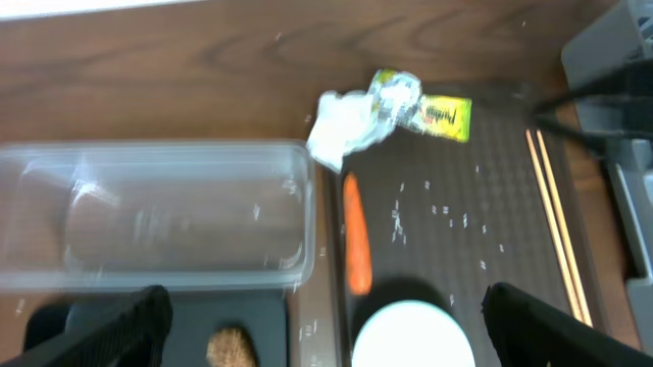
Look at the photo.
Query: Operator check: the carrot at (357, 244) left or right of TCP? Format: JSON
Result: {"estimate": "right"}
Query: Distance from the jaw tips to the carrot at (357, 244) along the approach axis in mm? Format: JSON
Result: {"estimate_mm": 232}
